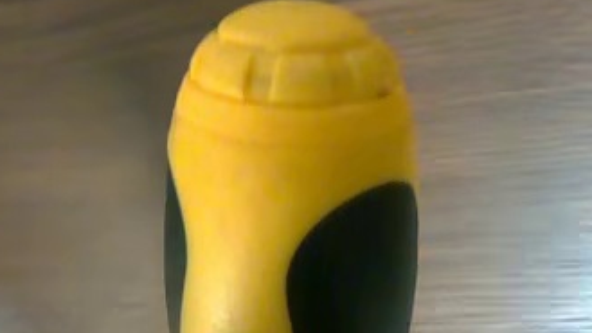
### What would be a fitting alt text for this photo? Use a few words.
Close-up of a yellow and black handle

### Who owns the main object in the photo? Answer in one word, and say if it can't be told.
Unknown

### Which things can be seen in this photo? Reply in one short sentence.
A yellow and black tool handle is seen against a wood-grain surface.

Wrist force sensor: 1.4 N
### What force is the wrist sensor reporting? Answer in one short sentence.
The wrist sensor is reporting a force of 1.4 N.

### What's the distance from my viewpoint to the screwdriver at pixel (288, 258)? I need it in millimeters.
The camera is separated from the screwdriver at pixel (288, 258) by 62 mm.

